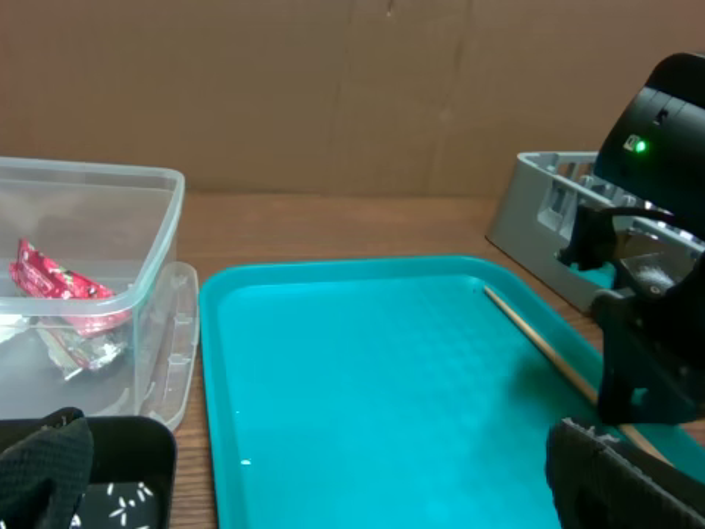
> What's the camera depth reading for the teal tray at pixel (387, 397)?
About 32.8 centimeters.
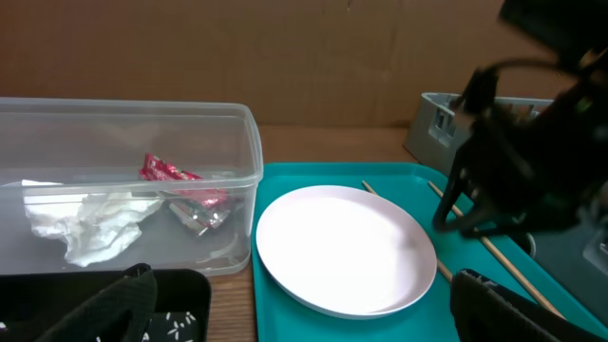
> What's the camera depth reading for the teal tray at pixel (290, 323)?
About 25.6 centimeters.
